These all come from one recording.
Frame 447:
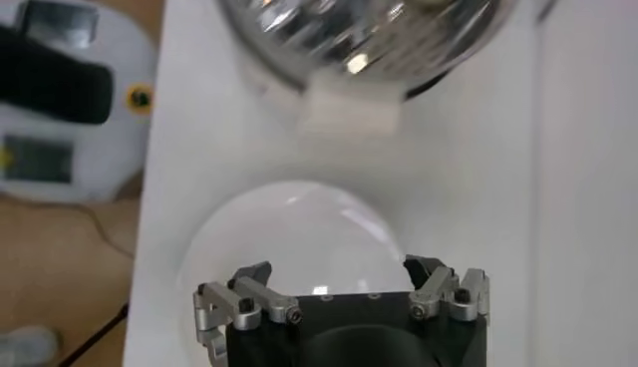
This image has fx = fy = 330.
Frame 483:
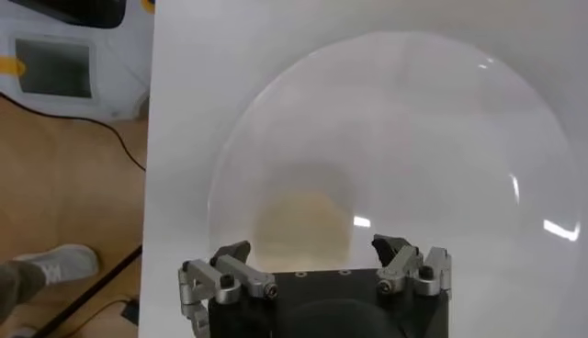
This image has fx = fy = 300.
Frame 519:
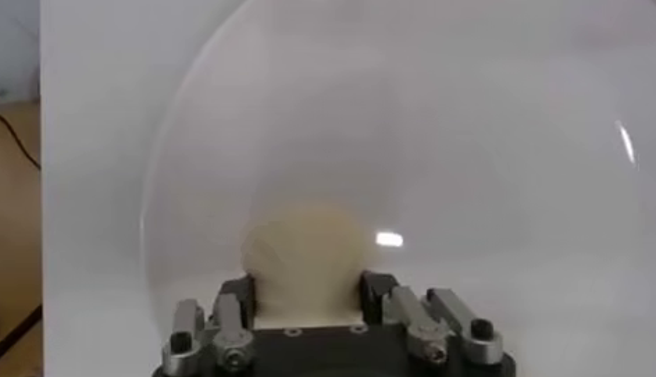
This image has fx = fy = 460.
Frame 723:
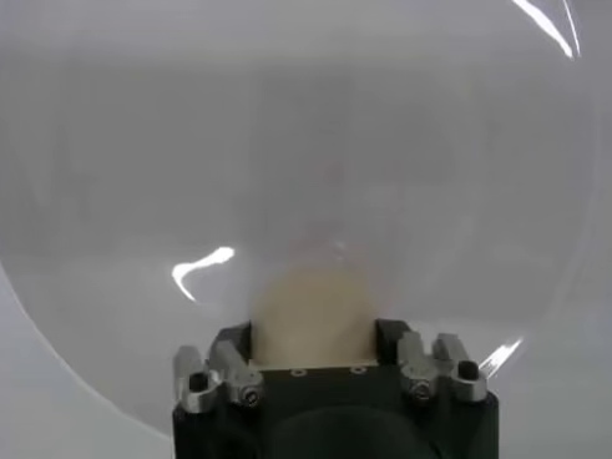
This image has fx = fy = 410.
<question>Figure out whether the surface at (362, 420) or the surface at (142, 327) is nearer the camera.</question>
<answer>surface at (362, 420)</answer>
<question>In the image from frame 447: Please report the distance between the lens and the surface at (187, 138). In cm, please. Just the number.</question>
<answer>45.0</answer>
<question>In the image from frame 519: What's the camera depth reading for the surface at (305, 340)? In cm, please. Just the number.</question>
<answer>15.7</answer>
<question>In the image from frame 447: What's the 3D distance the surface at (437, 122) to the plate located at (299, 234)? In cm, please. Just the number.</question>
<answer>28.5</answer>
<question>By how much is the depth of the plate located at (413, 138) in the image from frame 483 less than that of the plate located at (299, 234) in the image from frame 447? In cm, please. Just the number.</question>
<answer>20.3</answer>
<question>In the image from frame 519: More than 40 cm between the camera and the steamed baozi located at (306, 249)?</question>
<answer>no</answer>
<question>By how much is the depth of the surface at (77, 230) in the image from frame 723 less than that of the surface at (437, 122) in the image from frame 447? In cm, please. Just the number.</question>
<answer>32.1</answer>
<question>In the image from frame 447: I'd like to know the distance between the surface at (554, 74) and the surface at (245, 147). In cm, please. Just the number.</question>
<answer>54.9</answer>
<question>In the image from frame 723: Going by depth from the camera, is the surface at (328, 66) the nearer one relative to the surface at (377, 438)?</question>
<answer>no</answer>
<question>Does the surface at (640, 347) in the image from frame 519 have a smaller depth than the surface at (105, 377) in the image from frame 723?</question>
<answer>no</answer>
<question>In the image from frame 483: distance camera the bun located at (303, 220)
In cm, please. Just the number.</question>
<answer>26.1</answer>
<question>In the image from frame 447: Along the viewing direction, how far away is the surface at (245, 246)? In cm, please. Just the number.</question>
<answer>44.8</answer>
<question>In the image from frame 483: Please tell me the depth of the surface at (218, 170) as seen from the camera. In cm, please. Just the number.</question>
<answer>24.0</answer>
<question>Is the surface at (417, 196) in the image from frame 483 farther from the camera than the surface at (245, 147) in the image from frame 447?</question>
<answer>no</answer>
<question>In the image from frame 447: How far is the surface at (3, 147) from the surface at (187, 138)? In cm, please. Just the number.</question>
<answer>73.3</answer>
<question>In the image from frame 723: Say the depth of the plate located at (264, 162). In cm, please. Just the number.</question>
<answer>22.0</answer>
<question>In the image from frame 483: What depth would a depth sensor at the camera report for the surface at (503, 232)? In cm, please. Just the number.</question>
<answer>27.5</answer>
